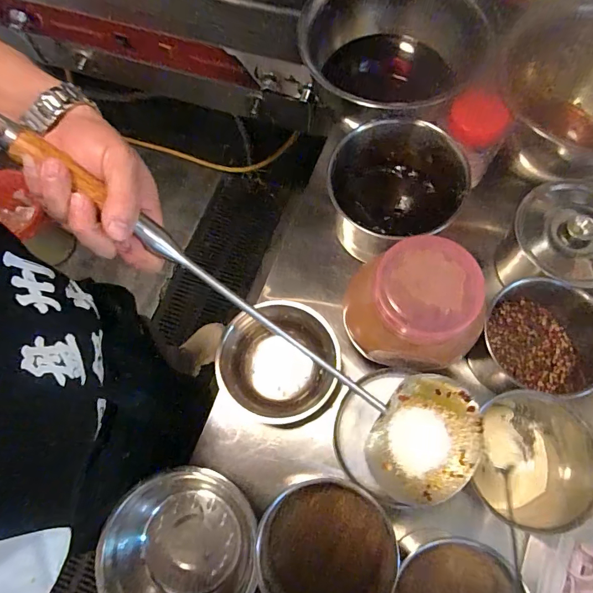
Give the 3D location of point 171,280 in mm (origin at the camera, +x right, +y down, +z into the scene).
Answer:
(-412, -47, 1335)

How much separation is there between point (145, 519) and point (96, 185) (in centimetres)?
38.4

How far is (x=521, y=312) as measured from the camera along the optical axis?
0.54 m

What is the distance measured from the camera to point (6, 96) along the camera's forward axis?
0.29 meters

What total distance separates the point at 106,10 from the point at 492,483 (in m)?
1.06

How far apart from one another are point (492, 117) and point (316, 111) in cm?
45.9

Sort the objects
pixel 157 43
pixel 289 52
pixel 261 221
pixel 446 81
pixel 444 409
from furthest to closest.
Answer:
1. pixel 261 221
2. pixel 157 43
3. pixel 289 52
4. pixel 446 81
5. pixel 444 409

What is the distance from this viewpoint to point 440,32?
23.64 inches

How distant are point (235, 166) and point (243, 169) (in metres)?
0.03

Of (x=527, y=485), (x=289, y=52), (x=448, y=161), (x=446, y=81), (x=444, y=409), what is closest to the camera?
(x=444, y=409)

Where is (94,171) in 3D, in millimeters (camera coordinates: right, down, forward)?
(-137, -84, 279)

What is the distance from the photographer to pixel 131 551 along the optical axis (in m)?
0.44

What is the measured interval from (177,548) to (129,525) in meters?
0.08

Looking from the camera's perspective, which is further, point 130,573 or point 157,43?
point 157,43

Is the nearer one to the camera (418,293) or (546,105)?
(418,293)

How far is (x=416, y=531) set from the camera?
0.48m

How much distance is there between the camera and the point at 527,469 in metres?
0.49

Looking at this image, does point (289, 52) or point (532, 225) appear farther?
point (289, 52)

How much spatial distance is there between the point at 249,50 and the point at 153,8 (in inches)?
7.56

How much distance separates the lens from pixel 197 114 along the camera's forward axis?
1.10 metres

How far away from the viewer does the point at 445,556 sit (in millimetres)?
465

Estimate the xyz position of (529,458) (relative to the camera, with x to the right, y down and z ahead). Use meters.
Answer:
(0.298, 0.208, 0.497)

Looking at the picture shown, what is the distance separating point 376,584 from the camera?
1.345ft
